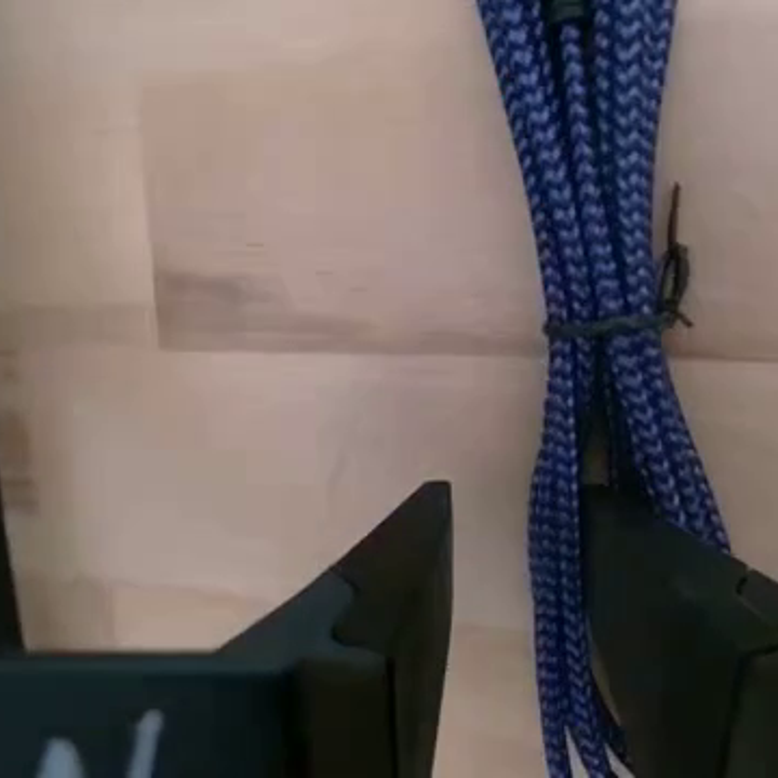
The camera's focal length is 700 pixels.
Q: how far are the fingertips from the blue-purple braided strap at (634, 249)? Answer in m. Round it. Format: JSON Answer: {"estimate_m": 0.04}
